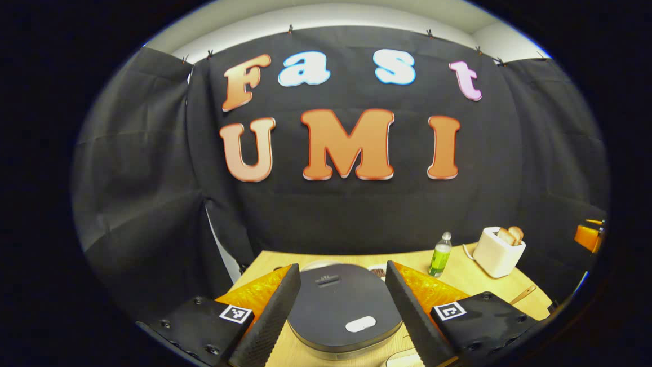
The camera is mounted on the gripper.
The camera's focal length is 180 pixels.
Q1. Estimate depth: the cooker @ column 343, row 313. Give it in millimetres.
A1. Roughly 242 millimetres.

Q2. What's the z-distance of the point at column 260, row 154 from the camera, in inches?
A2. Depth: 30.5 inches.

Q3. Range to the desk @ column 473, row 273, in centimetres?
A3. Somewhere near 44.0 centimetres.

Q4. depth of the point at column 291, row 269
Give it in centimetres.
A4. About 13.3 centimetres from the camera.

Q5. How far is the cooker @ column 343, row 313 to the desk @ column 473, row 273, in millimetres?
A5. 594 millimetres or so.

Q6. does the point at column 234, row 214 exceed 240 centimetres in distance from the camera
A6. No.

